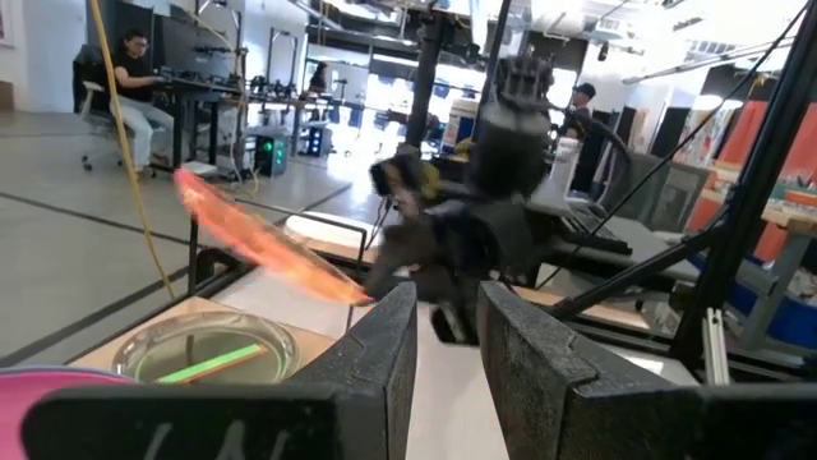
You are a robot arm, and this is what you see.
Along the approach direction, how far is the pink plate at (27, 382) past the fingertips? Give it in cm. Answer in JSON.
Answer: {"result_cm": 12.5}
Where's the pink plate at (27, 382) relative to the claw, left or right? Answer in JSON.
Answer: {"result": "left"}
